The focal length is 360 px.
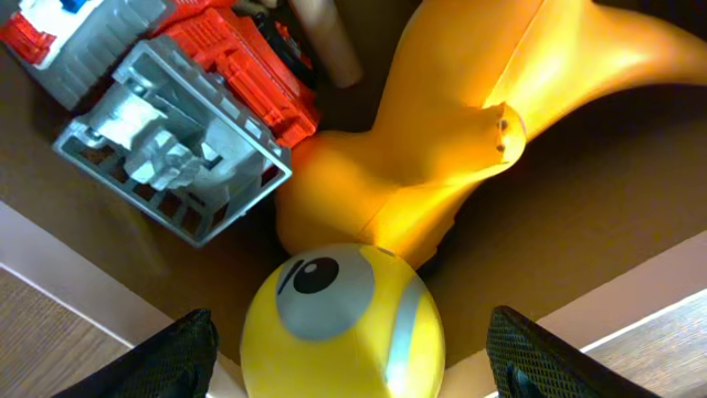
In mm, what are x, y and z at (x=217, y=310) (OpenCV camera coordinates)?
(-44, 36, 115)

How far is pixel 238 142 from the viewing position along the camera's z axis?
0.094m

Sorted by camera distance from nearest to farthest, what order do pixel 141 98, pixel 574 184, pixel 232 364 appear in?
1. pixel 141 98
2. pixel 232 364
3. pixel 574 184

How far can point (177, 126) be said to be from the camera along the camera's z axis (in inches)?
3.48

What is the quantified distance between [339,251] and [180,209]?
0.047 metres

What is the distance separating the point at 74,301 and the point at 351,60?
4.62 inches

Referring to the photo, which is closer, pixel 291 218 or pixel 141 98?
pixel 141 98

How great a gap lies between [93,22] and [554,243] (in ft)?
0.482

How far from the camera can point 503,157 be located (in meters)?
0.092

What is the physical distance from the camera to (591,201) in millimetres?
122

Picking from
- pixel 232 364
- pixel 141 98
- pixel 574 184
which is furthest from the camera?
pixel 574 184

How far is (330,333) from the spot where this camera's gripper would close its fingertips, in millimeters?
8

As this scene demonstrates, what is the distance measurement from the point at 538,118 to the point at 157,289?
0.122 metres

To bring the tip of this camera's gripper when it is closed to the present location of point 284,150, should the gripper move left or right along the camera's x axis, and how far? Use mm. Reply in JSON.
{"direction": "left", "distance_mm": 18}

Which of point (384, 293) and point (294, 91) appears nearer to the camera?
point (384, 293)

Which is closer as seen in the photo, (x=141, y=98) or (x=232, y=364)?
(x=141, y=98)

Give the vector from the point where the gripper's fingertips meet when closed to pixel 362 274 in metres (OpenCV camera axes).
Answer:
(0.003, -0.014, 0.000)

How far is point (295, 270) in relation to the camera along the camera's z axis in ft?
0.339

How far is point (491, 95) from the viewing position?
9.8 cm

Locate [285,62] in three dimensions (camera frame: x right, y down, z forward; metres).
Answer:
(-0.024, -0.047, 0.124)

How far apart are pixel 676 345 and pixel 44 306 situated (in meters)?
0.404

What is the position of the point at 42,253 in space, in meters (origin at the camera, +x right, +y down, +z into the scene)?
(-0.075, 0.013, 0.085)

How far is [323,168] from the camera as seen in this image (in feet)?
0.384

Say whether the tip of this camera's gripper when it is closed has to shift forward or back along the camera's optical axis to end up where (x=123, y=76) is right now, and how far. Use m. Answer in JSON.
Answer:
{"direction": "back", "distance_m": 0.018}

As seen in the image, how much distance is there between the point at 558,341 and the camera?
0.236 ft

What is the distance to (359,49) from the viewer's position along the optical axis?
0.148 metres
